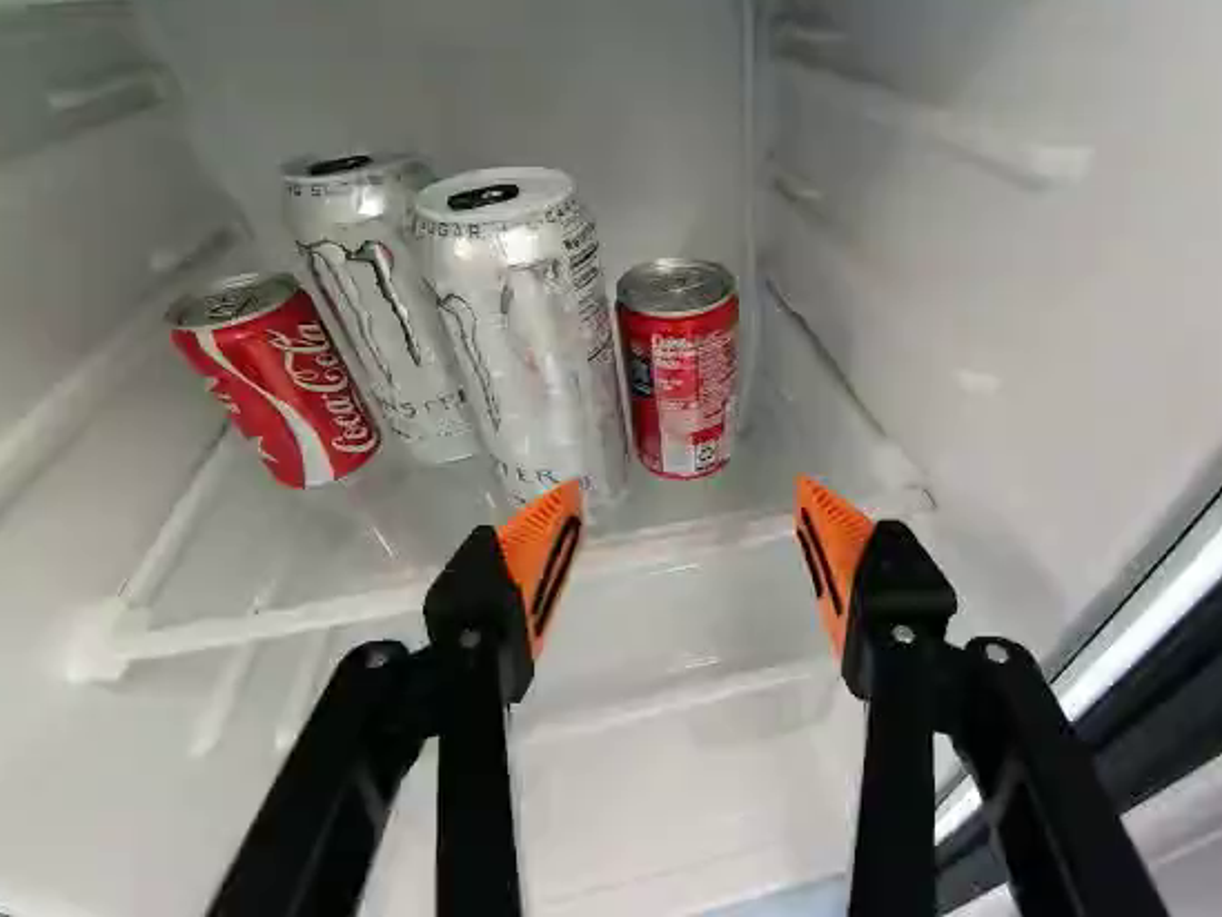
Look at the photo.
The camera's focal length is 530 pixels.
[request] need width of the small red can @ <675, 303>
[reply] 0.051 meters.
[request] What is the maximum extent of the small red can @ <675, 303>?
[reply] 0.111 meters.
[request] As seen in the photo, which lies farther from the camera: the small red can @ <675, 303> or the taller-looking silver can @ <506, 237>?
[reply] The small red can.
